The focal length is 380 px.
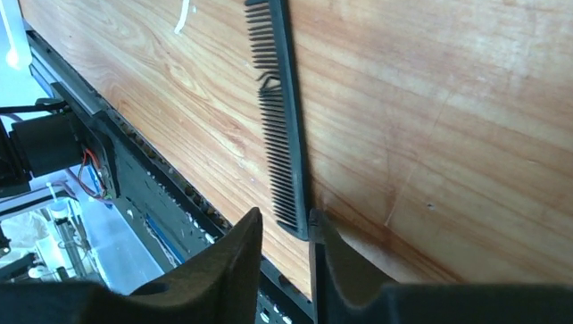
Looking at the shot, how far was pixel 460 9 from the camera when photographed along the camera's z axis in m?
0.084

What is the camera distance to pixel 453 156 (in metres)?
0.097

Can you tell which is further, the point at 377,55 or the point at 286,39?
the point at 286,39

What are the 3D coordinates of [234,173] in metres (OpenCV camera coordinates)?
(-0.026, 0.006, 0.198)

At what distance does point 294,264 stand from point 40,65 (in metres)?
0.580

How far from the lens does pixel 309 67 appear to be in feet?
0.421

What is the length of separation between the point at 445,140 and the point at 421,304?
7.3 cm

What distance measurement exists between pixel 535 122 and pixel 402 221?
50 mm

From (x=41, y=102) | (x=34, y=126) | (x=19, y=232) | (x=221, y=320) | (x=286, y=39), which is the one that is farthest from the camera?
(x=19, y=232)

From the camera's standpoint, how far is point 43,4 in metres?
0.424

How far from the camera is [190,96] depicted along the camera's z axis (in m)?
0.208

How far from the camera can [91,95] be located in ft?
1.344

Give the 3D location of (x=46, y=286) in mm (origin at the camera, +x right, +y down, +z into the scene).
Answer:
(-21, 11, 34)

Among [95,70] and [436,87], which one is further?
[95,70]

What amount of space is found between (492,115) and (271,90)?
84 mm

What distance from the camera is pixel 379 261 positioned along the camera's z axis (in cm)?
13.2

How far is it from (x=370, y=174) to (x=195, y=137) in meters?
0.129

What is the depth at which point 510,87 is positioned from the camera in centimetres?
8.0

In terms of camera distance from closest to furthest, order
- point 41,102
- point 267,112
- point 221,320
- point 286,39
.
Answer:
point 221,320
point 286,39
point 267,112
point 41,102

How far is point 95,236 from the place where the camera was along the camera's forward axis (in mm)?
767

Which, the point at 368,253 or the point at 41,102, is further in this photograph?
the point at 41,102

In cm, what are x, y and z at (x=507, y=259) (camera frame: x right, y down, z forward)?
(5.6, 2.5, 9.4)

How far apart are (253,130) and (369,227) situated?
0.068m
